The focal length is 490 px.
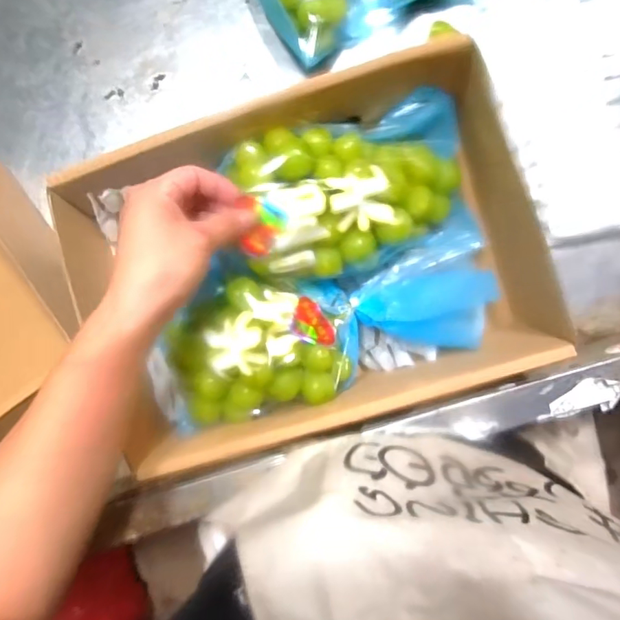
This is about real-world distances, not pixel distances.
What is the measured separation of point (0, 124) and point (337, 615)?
1.762 feet

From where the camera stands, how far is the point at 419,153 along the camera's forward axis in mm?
407

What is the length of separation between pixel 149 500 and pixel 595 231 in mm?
463

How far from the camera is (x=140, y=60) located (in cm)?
49.6

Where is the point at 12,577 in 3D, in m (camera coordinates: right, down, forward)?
(-0.159, 0.143, 0.264)

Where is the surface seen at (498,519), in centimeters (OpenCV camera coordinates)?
(8.5, 9.5, 22.4)

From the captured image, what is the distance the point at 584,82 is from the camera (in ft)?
1.434

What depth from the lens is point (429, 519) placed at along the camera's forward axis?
8.70 inches

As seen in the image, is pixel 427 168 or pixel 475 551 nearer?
pixel 475 551

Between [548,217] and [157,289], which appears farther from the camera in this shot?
[548,217]

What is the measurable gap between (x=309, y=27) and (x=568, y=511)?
415 mm

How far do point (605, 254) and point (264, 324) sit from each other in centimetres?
33.5

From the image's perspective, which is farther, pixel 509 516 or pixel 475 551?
pixel 509 516

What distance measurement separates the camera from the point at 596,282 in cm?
47.1

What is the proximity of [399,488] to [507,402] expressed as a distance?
175 millimetres

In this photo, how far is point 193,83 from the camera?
49.3 cm

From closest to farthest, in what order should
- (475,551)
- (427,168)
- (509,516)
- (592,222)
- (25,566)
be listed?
(475,551), (509,516), (25,566), (427,168), (592,222)

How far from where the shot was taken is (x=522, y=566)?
197 mm

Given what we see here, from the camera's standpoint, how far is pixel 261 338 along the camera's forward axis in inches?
14.29

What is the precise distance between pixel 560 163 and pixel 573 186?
0.024 metres

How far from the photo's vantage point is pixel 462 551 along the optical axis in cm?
20.2

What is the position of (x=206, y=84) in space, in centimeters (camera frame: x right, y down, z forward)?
(-10.3, -22.4, 49.3)

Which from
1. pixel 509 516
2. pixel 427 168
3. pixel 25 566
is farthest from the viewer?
pixel 427 168
